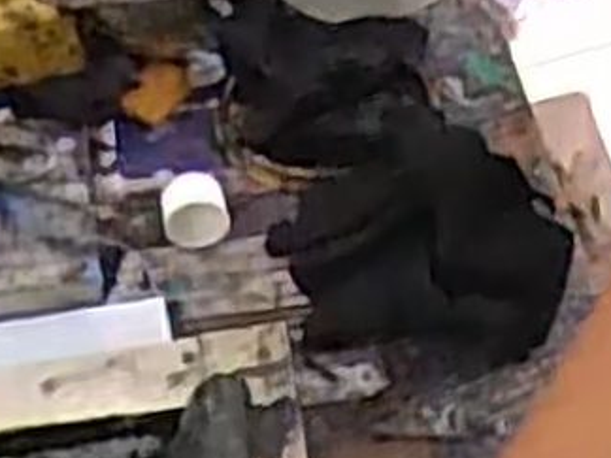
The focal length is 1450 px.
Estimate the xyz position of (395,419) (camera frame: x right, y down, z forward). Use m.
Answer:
(0.035, 0.074, 0.561)

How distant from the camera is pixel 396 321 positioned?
0.581 meters

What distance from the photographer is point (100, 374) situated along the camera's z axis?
52.9cm

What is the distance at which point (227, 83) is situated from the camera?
687mm

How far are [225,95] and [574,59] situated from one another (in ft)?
4.460

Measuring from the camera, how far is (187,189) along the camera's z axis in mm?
616

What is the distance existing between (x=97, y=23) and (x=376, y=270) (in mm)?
193

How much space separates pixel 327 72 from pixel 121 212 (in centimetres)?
11.4

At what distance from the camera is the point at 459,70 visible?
0.693 metres

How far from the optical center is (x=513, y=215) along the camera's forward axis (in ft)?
1.925

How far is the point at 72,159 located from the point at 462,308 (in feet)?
0.613

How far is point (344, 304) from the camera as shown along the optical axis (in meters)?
0.580

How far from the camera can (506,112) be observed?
0.688 m

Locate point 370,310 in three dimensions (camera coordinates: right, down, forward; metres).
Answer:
(0.026, 0.032, 0.580)

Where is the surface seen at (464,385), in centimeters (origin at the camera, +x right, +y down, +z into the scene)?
(6.3, 6.2, 56.8)

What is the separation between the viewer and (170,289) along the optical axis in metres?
0.605

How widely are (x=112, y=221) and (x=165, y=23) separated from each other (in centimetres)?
11.6

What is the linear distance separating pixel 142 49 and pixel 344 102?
104 millimetres
